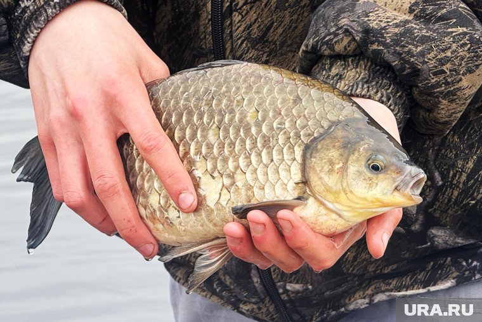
1. How much distance separates the camera from the sleeve cuff at pixel (367, 83)? Measure in meters. Tell me briefly.
0.693 m from the camera.
